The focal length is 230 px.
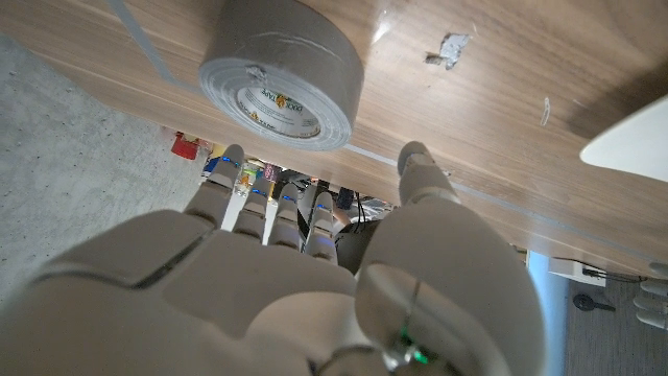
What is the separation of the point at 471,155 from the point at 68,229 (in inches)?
31.33

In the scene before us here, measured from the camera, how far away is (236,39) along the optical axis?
15.7 centimetres

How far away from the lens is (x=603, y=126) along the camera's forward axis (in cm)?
19.1

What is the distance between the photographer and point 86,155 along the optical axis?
0.51 m

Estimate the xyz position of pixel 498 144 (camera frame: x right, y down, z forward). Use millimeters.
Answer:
(185, -50, 253)

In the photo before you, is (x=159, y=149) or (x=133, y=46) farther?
(x=159, y=149)

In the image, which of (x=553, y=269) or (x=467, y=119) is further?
(x=553, y=269)

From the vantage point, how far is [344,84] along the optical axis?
0.18m

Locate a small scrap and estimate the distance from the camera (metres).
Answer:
[451,47], 0.160 metres

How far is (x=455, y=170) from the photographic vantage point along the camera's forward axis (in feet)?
1.12

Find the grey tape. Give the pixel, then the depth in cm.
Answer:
[282,78], 15.9 cm

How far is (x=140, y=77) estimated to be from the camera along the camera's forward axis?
0.34 m

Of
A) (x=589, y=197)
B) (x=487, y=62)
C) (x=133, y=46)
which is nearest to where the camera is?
(x=487, y=62)

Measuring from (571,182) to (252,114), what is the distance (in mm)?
387

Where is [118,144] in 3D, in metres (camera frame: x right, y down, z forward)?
(-0.541, -0.116, 0.593)

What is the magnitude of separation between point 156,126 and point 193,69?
1.975 feet

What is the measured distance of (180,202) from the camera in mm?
1085

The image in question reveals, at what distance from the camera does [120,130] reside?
0.58 metres

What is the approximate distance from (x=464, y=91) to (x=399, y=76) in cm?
5.6
